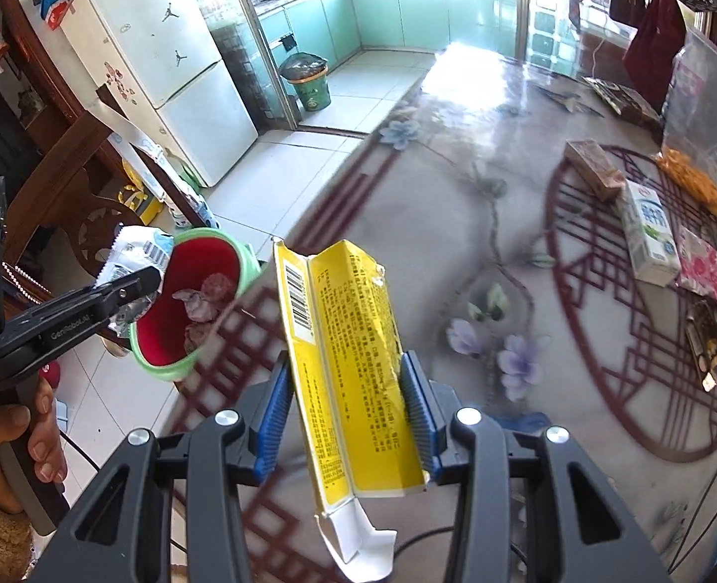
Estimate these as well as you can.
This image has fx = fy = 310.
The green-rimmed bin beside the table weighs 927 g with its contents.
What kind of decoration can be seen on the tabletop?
It has pale purple flowers on a branching stem, along with dark red lattice-like designs.
Of the two, pixel [185, 73] and the brown box near [593, 166], which is closest to the camera?
The brown box near [593, 166].
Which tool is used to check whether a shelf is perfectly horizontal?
A spirit level
For this image, determine the depth of the flattened yellow carton near [351, 368].
0.110 m.
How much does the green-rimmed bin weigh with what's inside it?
The bin and its contents weigh 927 g.
Next, the distance between the brown box near [593, 166] and the flattened yellow carton near [351, 368].
0.367 m.
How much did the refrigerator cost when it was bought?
The photo can't tell us what the refrigerator cost.
Checking: how far is pixel [247, 135] from my camera right now?
1.608 m.
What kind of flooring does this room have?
Light-coloured tiles
